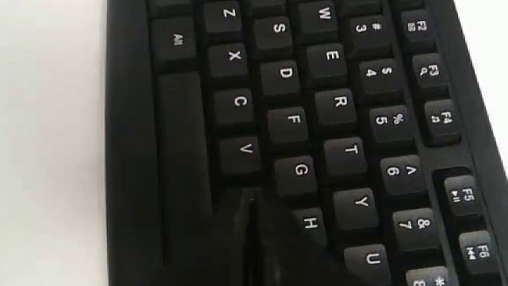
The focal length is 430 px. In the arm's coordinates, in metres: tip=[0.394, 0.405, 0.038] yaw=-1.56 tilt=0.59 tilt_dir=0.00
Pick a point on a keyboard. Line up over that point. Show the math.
Keyboard: pixel (292, 60)
Where the gripper would land: (247, 236)
Gap right in the picture: about 0.018 m
Gap up in the picture: about 0.068 m
Picture right, in the arm's axes = (cos(yaw), sin(yaw)) = (cos(-1.56), sin(-1.56)) = (0.011, -1.000)
Picture up, in the arm's axes = (-sin(yaw), cos(yaw)) = (1.000, 0.011)
Move = gap right * picture right + gap up * picture up = 0.018 * (0.011, -1.000) + 0.068 * (1.000, 0.011) = (0.068, -0.017) m
Goal = tip + move = (0.394, 0.405) + (0.068, -0.017) = (0.462, 0.388) m
Length of the move = sqrt(0.068^2 + (-0.017)^2) = 0.070 m
Already lined up (within 0.02 m)? 0.070 >= 0.02, so no
